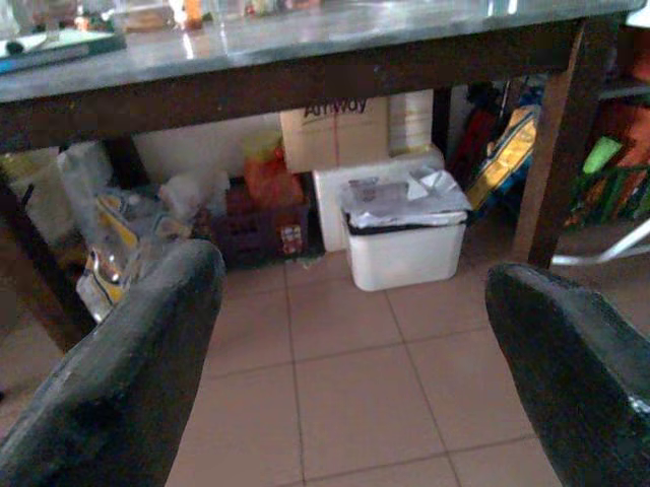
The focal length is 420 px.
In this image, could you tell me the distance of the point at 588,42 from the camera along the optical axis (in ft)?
1.97

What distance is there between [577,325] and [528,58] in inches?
26.11

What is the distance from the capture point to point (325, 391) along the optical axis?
88.5 centimetres

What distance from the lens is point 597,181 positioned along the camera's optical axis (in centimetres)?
107.2

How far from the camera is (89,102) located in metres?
0.56

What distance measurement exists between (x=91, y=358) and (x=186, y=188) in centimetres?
111.3

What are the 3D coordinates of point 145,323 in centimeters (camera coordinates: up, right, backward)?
(-1.3, -3.0, -6.6)

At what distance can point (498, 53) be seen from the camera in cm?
59.3

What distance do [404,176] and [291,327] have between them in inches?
19.17

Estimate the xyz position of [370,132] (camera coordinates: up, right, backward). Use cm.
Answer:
(29.0, 10.9, -107.9)

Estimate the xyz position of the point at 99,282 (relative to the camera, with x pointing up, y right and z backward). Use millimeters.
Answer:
(-102, -595, -1062)

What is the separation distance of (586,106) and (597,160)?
45.3 centimetres

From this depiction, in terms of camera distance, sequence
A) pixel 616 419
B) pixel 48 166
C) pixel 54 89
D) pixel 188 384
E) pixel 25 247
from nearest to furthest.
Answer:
pixel 616 419 < pixel 188 384 < pixel 54 89 < pixel 25 247 < pixel 48 166

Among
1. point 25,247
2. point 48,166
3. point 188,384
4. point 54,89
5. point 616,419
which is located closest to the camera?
point 616,419

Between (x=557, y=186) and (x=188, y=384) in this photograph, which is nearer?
(x=188, y=384)

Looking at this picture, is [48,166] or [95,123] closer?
[95,123]

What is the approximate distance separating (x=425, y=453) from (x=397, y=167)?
2.231 ft

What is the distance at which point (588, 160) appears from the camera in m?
1.05

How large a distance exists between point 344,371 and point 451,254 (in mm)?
401

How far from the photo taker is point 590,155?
1039mm

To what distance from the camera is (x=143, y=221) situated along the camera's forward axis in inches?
41.29

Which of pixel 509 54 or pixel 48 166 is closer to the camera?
pixel 509 54

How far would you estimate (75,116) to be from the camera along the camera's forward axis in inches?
22.12
